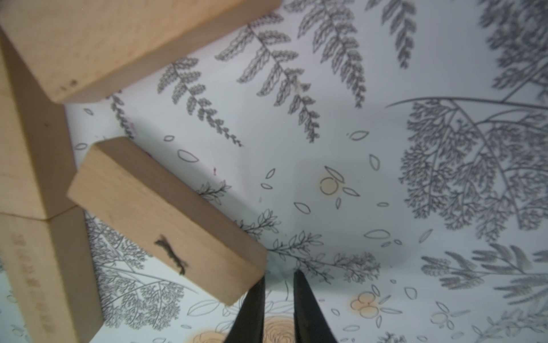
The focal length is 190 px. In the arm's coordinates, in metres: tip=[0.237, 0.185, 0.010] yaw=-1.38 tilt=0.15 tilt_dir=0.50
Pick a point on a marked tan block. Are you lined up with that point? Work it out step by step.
Marked tan block: at (122, 186)
Where the gripper would land: (278, 279)
Error right in the image ~ -0.053 m
Error up in the image ~ 0.053 m
Image right, in the arm's axes = (cos(yaw), sin(yaw)) = (cos(-1.38), sin(-1.38)) = (0.190, -0.982)
Image up, in the arm's axes = (-sin(yaw), cos(yaw)) = (0.982, 0.190)
Move = error right * image right + error up * image up = -0.053 * (0.190, -0.982) + 0.053 * (0.982, 0.190) = (0.042, 0.062) m
Target = tip + move = (0.237, 0.185) + (0.042, 0.062) = (0.279, 0.247) m
Distance to move = sqrt(0.042**2 + 0.062**2) = 0.075 m
Lined up (within 0.02 m)? 0.075 >= 0.02, so no
